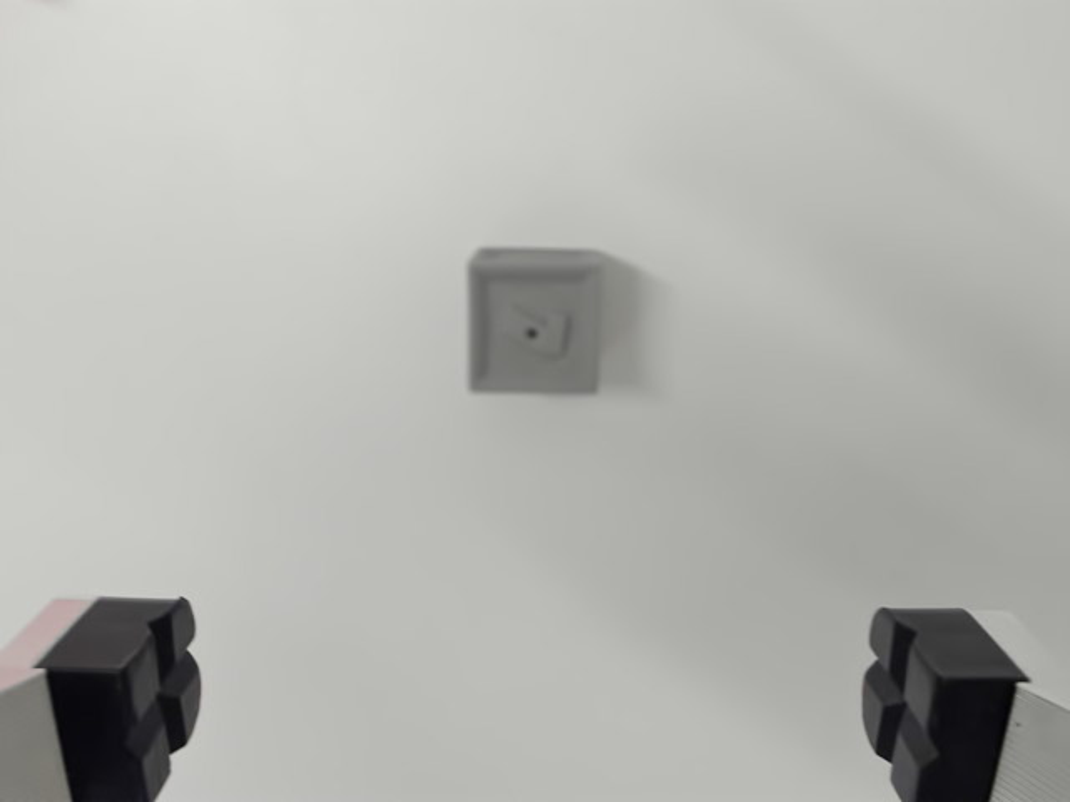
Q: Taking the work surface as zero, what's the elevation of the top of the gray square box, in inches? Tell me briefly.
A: Its top is 2.1 inches up.
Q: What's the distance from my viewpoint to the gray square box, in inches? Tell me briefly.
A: It's about 13.5 inches away.
